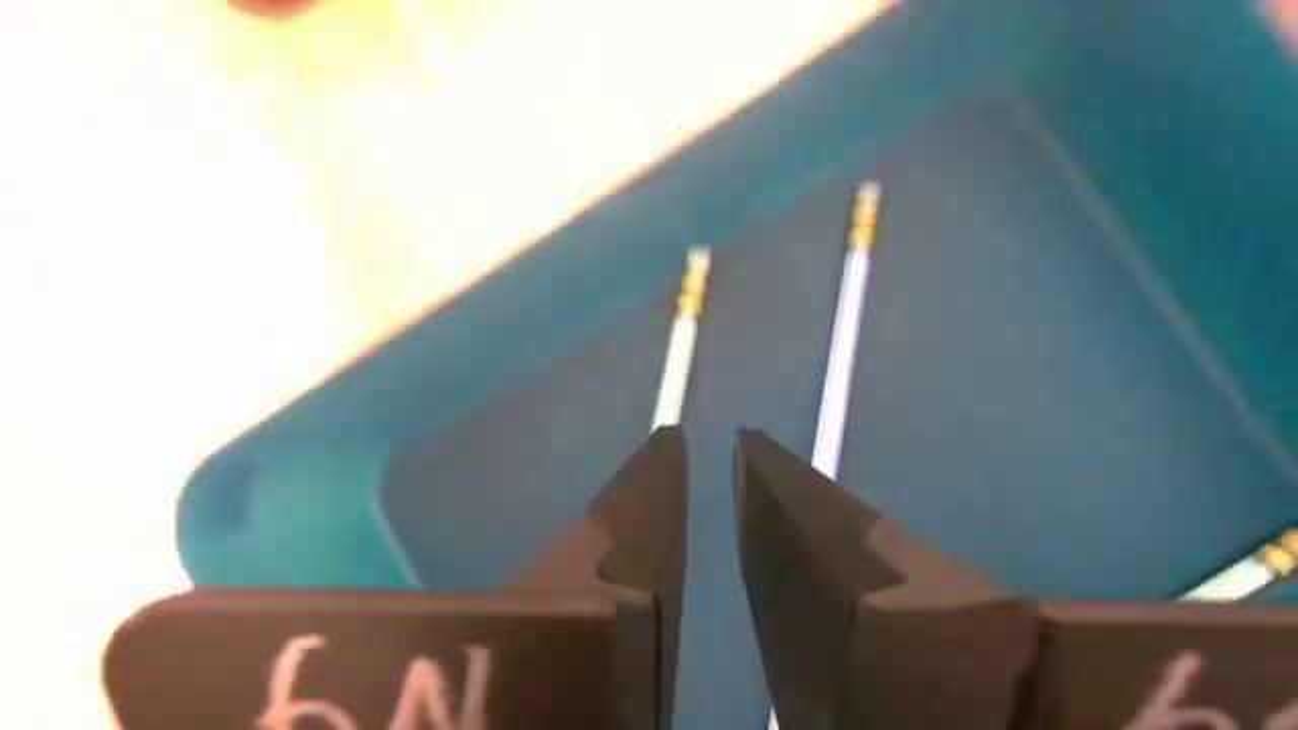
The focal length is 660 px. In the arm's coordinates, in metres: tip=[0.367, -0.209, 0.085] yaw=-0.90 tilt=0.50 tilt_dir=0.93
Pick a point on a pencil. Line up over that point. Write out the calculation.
Pencil: at (674, 386)
Spot straight below the gripper: (726, 459)
Gap right in the picture ~ -0.015 m
Gap up in the picture ~ 0.022 m
Picture right, in the arm's axes = (cos(yaw), sin(yaw)) = (cos(-0.90), sin(-0.90)) = (0.622, -0.783)
Picture up, in the arm's axes = (-sin(yaw), cos(yaw)) = (0.783, 0.622)
Move = gap right * picture right + gap up * picture up = -0.015 * (0.622, -0.783) + 0.022 * (0.783, 0.622) = (0.008, 0.025) m
Goal = tip + move = (0.367, -0.209) + (0.008, 0.025) = (0.375, -0.184) m
Distance to move = sqrt(0.008**2 + 0.025**2) = 0.026 m
Lined up before moving (within 0.02 m)? 0.026 >= 0.02, so no
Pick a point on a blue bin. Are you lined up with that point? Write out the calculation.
Blue bin: at (1069, 445)
Spot straight below the gripper: (726, 459)
Gap right in the picture ~ 0.098 m
Gap up in the picture ~ 0.005 m
Picture right, in the arm's axes = (cos(yaw), sin(yaw)) = (cos(-0.90), sin(-0.90)) = (0.622, -0.783)
Picture up, in the arm's axes = (-sin(yaw), cos(yaw)) = (0.783, 0.622)
Move = gap right * picture right + gap up * picture up = 0.098 * (0.622, -0.783) + 0.005 * (0.783, 0.622) = (0.065, -0.074) m
Goal = tip + move = (0.367, -0.209) + (0.065, -0.074) = (0.432, -0.283) m
Distance to move = sqrt(0.065**2 + (-0.074)**2) = 0.098 m
Lined up (within 0.02 m)? 0.098 >= 0.02, so no
